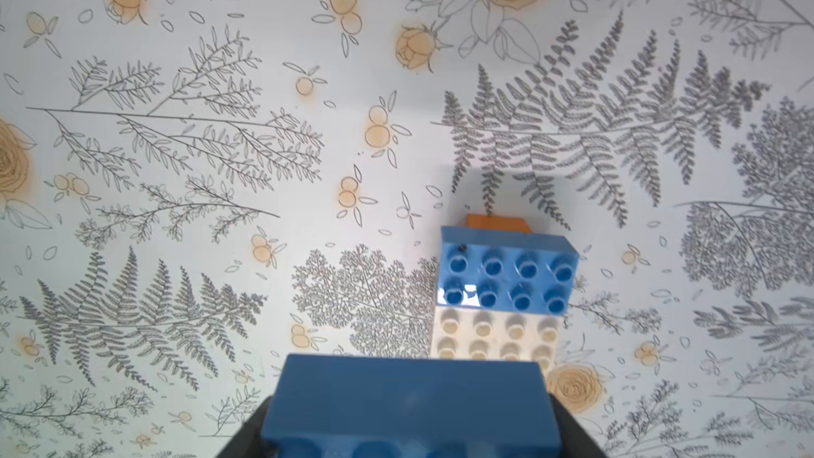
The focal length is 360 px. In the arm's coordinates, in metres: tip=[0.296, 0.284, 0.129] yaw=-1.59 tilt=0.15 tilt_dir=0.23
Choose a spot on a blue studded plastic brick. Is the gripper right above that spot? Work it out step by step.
Blue studded plastic brick: pixel (358, 442)
Spot straight below the gripper: (407, 414)
Error right in the picture ≈ -0.009 m
Error up in the picture ≈ 0.012 m, after correcting for the viewing angle (in raw pixels, the point is below the landing spot)
Picture right, in the arm's axes = (cos(yaw), sin(yaw)) = (cos(-1.59), sin(-1.59)) = (-0.019, -1.000)
Picture up, in the arm's axes = (-sin(yaw), cos(yaw)) = (1.000, -0.019)
Move = error right · picture right + error up · picture up = -0.009 · (-0.019, -1.000) + 0.012 · (1.000, -0.019) = (0.012, 0.009) m
Goal = tip + move = (0.296, 0.284) + (0.012, 0.009) = (0.308, 0.293) m
Length of the move = √(0.012² + 0.009²) = 0.015 m
Lined up (within 0.02 m)? 0.015 < 0.02, so yes
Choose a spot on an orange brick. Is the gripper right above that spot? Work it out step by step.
Orange brick: pixel (484, 221)
Spot straight below the gripper: (407, 414)
Error right in the picture ≈ 0.038 m
Error up in the picture ≈ 0.009 m
Picture right, in the arm's axes = (cos(yaw), sin(yaw)) = (cos(-1.59), sin(-1.59)) = (-0.019, -1.000)
Picture up, in the arm's axes = (-sin(yaw), cos(yaw)) = (1.000, -0.019)
Move = error right · picture right + error up · picture up = 0.038 · (-0.019, -1.000) + 0.009 · (1.000, -0.019) = (0.008, -0.038) m
Goal = tip + move = (0.296, 0.284) + (0.008, -0.038) = (0.304, 0.246) m
Length of the move = √(0.008² + (-0.038)²) = 0.039 m
Lined up (within 0.02 m)? 0.039 ≥ 0.02, so no
